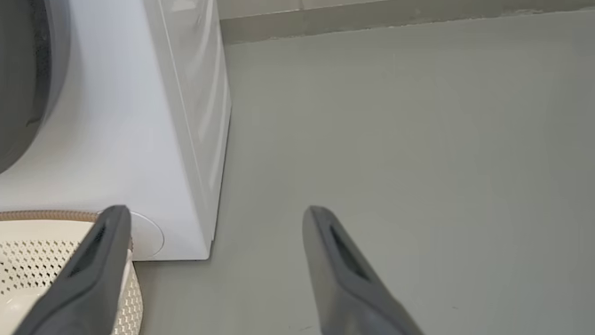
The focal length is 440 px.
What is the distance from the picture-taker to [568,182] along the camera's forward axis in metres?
0.701

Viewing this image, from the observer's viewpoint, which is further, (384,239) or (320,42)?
(320,42)

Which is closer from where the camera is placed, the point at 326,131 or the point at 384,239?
the point at 384,239

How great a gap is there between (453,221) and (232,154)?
365 mm

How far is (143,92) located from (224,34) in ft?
2.459

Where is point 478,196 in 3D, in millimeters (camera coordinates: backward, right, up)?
(-687, 251, -41)

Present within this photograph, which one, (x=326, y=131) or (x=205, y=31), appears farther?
(x=326, y=131)

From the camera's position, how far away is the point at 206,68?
2.026 ft

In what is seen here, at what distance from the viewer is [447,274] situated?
0.591 meters

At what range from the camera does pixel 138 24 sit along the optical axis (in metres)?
0.365

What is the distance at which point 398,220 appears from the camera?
65.8 cm

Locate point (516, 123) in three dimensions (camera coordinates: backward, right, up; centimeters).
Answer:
(-80.8, 35.6, 7.4)

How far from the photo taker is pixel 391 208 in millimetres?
677

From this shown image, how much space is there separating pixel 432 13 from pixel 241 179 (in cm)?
67.8

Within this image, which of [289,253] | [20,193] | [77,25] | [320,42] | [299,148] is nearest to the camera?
[77,25]

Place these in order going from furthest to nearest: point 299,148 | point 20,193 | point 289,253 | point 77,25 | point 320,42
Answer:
point 320,42 → point 299,148 → point 289,253 → point 20,193 → point 77,25

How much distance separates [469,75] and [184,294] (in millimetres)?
693

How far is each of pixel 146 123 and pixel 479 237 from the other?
17.93 inches

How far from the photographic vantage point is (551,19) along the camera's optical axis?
42.45 inches

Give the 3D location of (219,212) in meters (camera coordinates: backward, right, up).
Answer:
(-0.683, -0.122, -0.073)

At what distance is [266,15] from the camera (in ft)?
3.585

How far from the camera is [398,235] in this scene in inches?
25.13

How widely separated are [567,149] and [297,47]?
587mm
